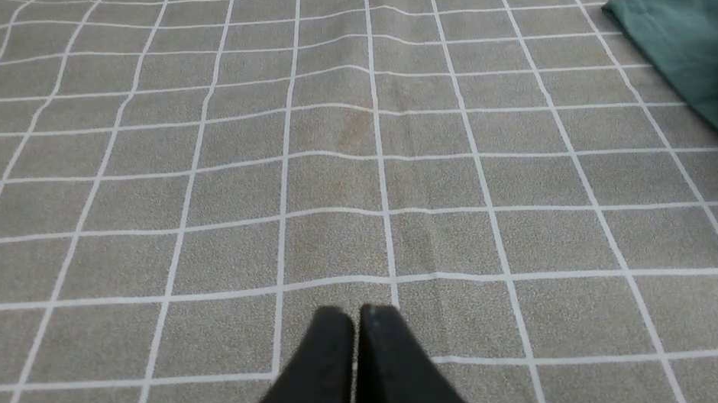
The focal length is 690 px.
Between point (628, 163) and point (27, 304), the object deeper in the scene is point (628, 163).
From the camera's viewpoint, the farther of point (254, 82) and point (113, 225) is point (254, 82).
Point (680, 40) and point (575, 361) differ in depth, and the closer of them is point (575, 361).
